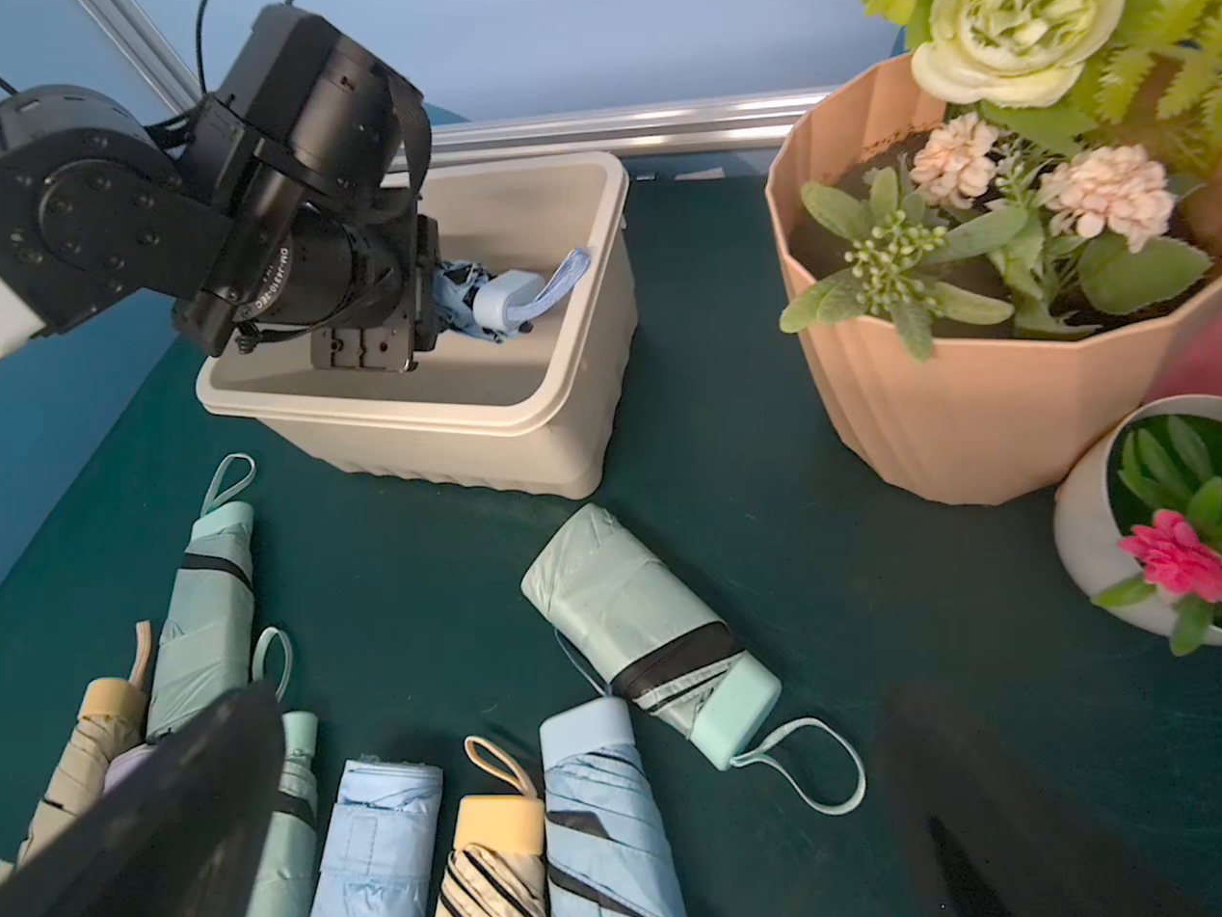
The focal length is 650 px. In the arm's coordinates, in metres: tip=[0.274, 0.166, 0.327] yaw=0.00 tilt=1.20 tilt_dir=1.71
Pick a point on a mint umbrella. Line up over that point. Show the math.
Mint umbrella: at (645, 633)
Spot straight below the gripper: (773, 901)
Offset right in the picture: about -0.048 m
Offset up in the picture: about 0.115 m
Picture right, in the arm's axes = (cos(yaw), sin(yaw)) = (cos(0.00), sin(0.00)) = (1.000, 0.000)
Picture up, in the arm's axes = (-sin(yaw), cos(yaw)) = (0.000, 1.000)
Move = offset right * picture right + offset up * picture up = -0.048 * (1.000, 0.000) + 0.115 * (0.000, 1.000) = (-0.048, 0.115) m
New position = tip + move = (0.274, 0.166) + (-0.048, 0.115) = (0.226, 0.281) m
Distance to move = sqrt((-0.048)^2 + 0.115^2) = 0.125 m
Already lined up (within 0.02 m)? 0.125 >= 0.02, so no
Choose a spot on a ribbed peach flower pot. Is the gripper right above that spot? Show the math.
Ribbed peach flower pot: at (995, 408)
Spot straight below the gripper: (773, 901)
Offset right in the picture: about 0.136 m
Offset up in the picture: about 0.149 m
Picture right, in the arm's axes = (cos(yaw), sin(yaw)) = (cos(0.00), sin(0.00)) = (1.000, 0.000)
Picture up, in the arm's axes = (-sin(yaw), cos(yaw)) = (0.000, 1.000)
Move = offset right * picture right + offset up * picture up = 0.136 * (1.000, 0.000) + 0.149 * (0.000, 1.000) = (0.136, 0.149) m
New position = tip + move = (0.274, 0.166) + (0.136, 0.149) = (0.410, 0.315) m
Distance to move = sqrt(0.136^2 + 0.149^2) = 0.202 m
Lined up (within 0.02 m)? 0.202 >= 0.02, so no
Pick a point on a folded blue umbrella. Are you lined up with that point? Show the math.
Folded blue umbrella: at (505, 298)
Spot straight below the gripper: (773, 901)
Offset right in the picture: about -0.093 m
Offset up in the picture: about 0.263 m
Picture right, in the arm's axes = (cos(yaw), sin(yaw)) = (cos(0.00), sin(0.00)) = (1.000, 0.000)
Picture up, in the arm's axes = (-sin(yaw), cos(yaw)) = (0.000, 1.000)
Move = offset right * picture right + offset up * picture up = -0.093 * (1.000, 0.000) + 0.263 * (0.000, 1.000) = (-0.093, 0.263) m
New position = tip + move = (0.274, 0.166) + (-0.093, 0.263) = (0.181, 0.429) m
Distance to move = sqrt((-0.093)^2 + 0.263^2) = 0.279 m
Lined up (within 0.02 m)? 0.279 >= 0.02, so no
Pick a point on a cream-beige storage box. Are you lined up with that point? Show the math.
Cream-beige storage box: at (444, 429)
Spot straight below the gripper: (773, 901)
Offset right in the picture: about -0.139 m
Offset up in the picture: about 0.200 m
Picture right, in the arm's axes = (cos(yaw), sin(yaw)) = (cos(0.00), sin(0.00)) = (1.000, 0.000)
Picture up, in the arm's axes = (-sin(yaw), cos(yaw)) = (0.000, 1.000)
Move = offset right * picture right + offset up * picture up = -0.139 * (1.000, 0.000) + 0.200 * (0.000, 1.000) = (-0.139, 0.200) m
New position = tip + move = (0.274, 0.166) + (-0.139, 0.200) = (0.135, 0.366) m
Distance to move = sqrt((-0.139)^2 + 0.200^2) = 0.244 m
Lined up (within 0.02 m)? 0.244 >= 0.02, so no
